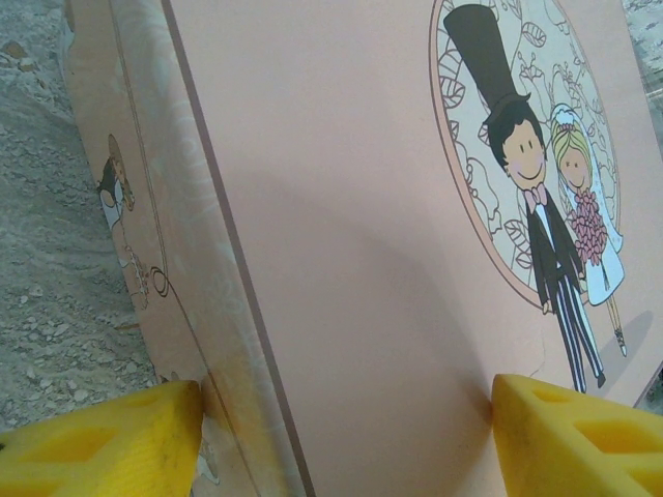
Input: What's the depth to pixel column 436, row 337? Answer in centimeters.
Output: The image puts pixel column 436, row 337 at a depth of 9.0 centimetres.
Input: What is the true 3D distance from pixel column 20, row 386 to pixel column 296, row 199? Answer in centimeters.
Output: The actual distance between pixel column 20, row 386 and pixel column 296, row 199 is close to 9.4 centimetres.
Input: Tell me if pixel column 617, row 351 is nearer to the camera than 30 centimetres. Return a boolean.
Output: true
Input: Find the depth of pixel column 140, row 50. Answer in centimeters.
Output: Looking through the camera, pixel column 140, row 50 is about 7.1 centimetres away.
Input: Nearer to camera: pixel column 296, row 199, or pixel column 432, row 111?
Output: Depth-wise, of pixel column 296, row 199 and pixel column 432, row 111, the nearer is pixel column 296, row 199.
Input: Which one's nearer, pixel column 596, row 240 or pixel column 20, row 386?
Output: Between pixel column 596, row 240 and pixel column 20, row 386, the one that comes first in depth is pixel column 20, row 386.
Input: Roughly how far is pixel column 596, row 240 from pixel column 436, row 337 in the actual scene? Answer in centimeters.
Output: The direct distance between pixel column 596, row 240 and pixel column 436, row 337 works out to 9.4 centimetres.
